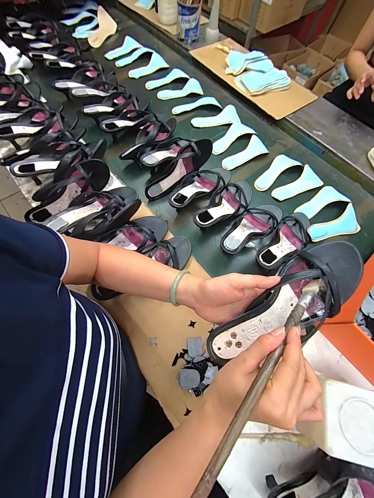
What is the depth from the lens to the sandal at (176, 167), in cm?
57.4
